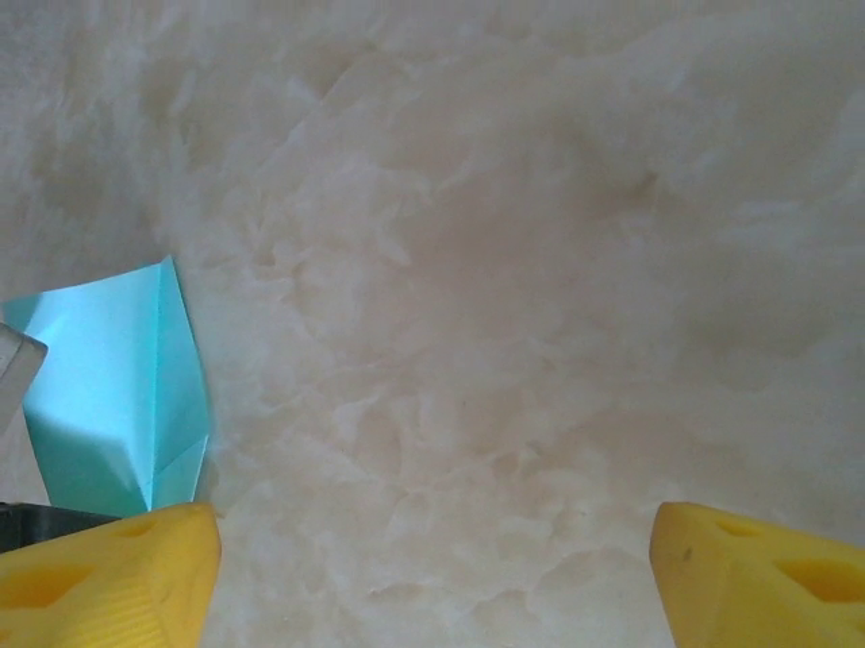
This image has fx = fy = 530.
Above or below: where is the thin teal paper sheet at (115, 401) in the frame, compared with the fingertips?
Above

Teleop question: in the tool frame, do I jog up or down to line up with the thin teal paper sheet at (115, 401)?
Down

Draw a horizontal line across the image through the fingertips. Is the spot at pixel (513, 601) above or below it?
Below

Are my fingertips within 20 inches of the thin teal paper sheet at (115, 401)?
Yes

